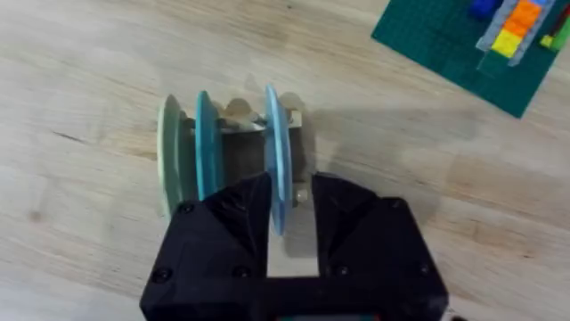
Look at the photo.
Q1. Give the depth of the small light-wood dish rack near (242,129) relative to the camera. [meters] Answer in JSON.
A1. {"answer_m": 0.283}

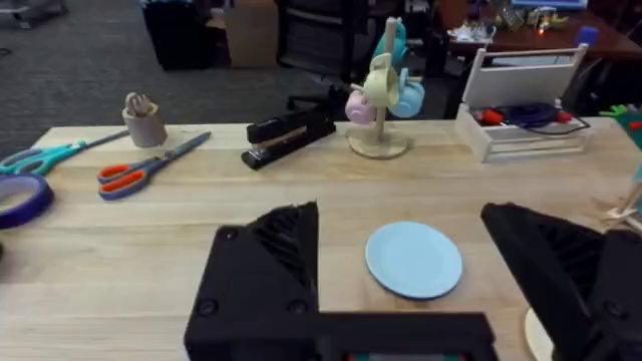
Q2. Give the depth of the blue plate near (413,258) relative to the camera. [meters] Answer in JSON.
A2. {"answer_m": 0.446}

